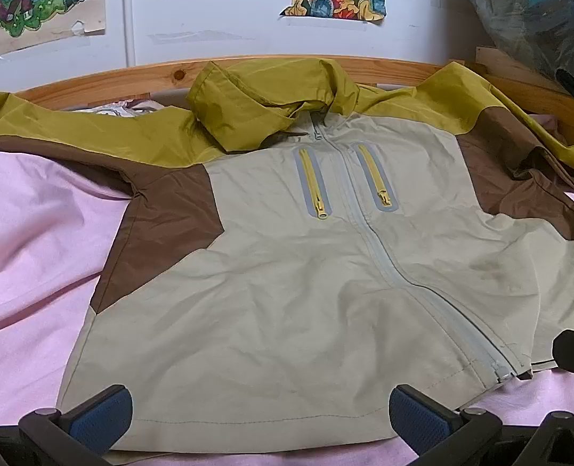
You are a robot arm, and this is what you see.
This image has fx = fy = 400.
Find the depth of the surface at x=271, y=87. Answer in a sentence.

It's roughly 24.1 inches from the lens.

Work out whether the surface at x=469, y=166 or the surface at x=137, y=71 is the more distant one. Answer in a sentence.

That's the surface at x=137, y=71.

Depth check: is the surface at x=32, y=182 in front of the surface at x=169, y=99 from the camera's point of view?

Yes.

